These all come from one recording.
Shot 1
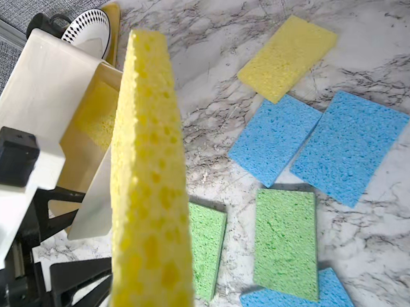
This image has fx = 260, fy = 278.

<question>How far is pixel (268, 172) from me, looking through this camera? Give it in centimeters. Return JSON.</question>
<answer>{"estimate_cm": 41.7}</answer>
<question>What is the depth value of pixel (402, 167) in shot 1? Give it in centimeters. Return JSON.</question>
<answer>{"estimate_cm": 37.5}</answer>
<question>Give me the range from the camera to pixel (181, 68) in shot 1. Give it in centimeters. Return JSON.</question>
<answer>{"estimate_cm": 51.9}</answer>
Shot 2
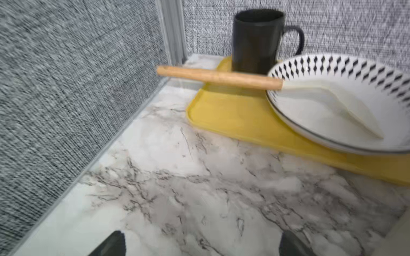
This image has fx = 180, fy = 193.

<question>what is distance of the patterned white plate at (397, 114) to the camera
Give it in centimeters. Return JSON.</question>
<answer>{"estimate_cm": 23.9}</answer>
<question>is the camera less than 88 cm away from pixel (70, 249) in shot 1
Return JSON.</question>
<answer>{"estimate": true}</answer>
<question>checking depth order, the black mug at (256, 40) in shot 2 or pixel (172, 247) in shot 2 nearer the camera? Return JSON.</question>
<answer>{"estimate": "pixel (172, 247) in shot 2"}</answer>
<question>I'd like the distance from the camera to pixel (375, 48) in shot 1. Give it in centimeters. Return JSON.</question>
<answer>{"estimate_cm": 40.8}</answer>
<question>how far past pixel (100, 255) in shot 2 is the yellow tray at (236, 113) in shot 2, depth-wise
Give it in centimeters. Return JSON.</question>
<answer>{"estimate_cm": 19.3}</answer>
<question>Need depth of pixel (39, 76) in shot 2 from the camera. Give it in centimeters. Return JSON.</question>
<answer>{"estimate_cm": 22.8}</answer>
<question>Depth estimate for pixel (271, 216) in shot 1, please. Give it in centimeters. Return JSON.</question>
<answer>{"estimate_cm": 39.6}</answer>
